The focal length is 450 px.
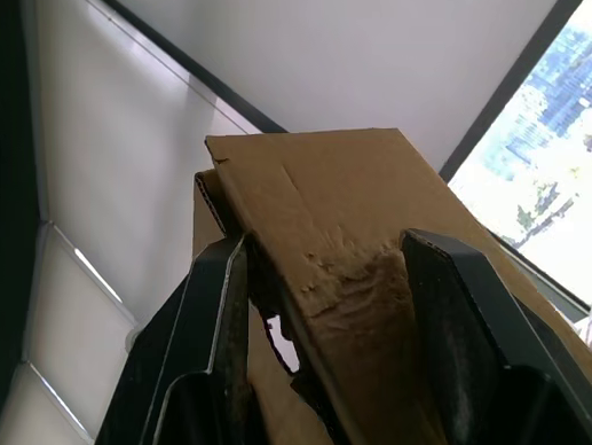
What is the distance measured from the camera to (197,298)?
0.242 feet

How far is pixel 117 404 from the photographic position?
6.1 centimetres

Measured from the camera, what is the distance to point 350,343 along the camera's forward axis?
0.09 metres

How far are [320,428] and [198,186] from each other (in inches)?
2.57

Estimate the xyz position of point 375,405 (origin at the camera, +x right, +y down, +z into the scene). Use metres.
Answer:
(0.014, 0.033, 0.081)

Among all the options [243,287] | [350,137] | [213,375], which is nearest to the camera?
[213,375]

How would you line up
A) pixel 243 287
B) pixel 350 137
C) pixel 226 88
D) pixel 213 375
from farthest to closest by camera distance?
pixel 226 88 > pixel 350 137 > pixel 243 287 > pixel 213 375

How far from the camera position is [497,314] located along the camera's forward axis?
68 mm

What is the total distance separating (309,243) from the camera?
0.10 meters

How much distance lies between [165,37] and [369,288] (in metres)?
0.86

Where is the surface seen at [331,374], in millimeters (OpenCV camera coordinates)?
(7, 28, 84)

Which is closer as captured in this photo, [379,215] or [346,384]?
[346,384]

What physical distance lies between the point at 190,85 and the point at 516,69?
556mm

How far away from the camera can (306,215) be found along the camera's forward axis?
10.9cm

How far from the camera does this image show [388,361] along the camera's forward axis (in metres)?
0.09

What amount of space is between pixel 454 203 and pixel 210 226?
0.228ft

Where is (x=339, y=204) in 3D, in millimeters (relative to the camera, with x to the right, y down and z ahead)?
(11, -5, 114)

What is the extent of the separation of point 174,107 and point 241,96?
0.498ft

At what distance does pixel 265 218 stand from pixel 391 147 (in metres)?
0.06

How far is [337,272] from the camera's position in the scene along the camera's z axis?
0.10 m

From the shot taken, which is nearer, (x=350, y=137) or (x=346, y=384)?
(x=346, y=384)

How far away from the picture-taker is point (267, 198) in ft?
0.36

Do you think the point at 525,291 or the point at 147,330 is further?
the point at 525,291
